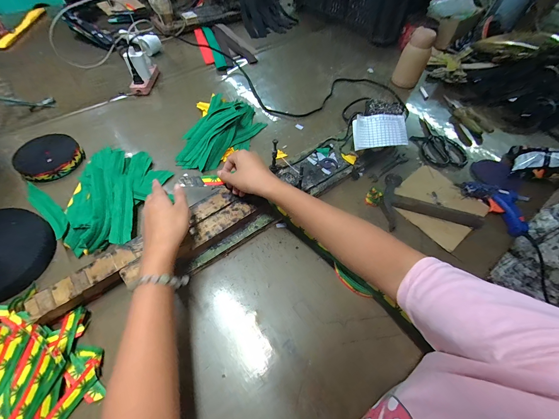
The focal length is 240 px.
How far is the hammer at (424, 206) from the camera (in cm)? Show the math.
Opposite edges: (385, 177), (481, 226)
Real size across the view ≈ 20.8 cm
Apparent size = √((481 - 385)² + (226 - 177)²) = 108 px
Distance from the camera = focal length × real size / apparent size = 240 × 20.8 / 108 = 46.2 cm
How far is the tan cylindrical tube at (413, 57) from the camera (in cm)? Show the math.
Opposite edges: (428, 28), (400, 87)
Real size across the view ≈ 18.5 cm
Apparent size = √((428 - 400)² + (87 - 28)²) = 65 px
Distance from the camera = focal length × real size / apparent size = 240 × 18.5 / 65 = 68.3 cm
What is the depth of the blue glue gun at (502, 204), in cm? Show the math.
Opposite edges: (467, 181), (526, 233)
Real size across the view ≈ 15.6 cm
Apparent size = √((526 - 467)² + (233 - 181)²) = 79 px
Distance from the camera = focal length × real size / apparent size = 240 × 15.6 / 79 = 47.4 cm
